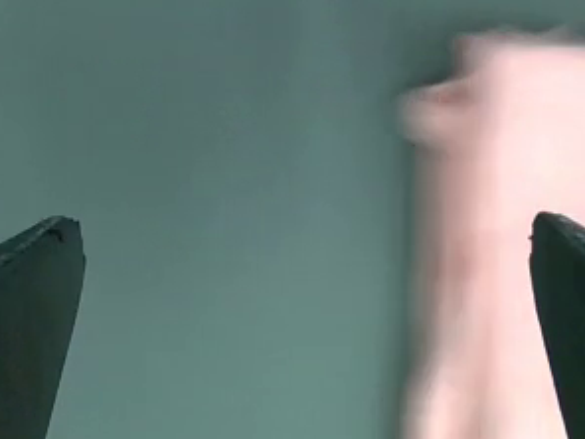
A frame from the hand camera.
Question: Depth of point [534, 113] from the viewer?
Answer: Approximately 10.2in.

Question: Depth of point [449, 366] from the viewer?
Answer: Approximately 10.3in.

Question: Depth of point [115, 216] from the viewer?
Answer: Approximately 10.3in.

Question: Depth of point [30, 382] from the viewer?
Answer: Approximately 4.9in.

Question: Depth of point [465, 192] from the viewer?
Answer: Approximately 10.4in.

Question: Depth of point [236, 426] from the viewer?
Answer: Approximately 11.0in.

